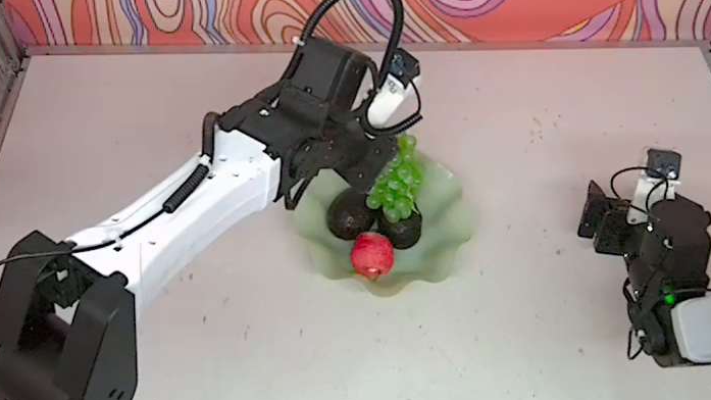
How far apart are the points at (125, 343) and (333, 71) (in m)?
0.300
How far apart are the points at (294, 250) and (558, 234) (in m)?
0.362
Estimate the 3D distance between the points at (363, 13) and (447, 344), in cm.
55.8
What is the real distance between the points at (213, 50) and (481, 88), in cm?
45.5
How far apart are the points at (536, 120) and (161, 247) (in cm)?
76.4
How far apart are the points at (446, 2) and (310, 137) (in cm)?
64.0
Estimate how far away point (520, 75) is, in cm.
120.9
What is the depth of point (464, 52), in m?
1.276
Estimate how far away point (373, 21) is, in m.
1.249
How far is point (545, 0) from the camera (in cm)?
122.6
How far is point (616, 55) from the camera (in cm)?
127.9
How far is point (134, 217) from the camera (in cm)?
53.1
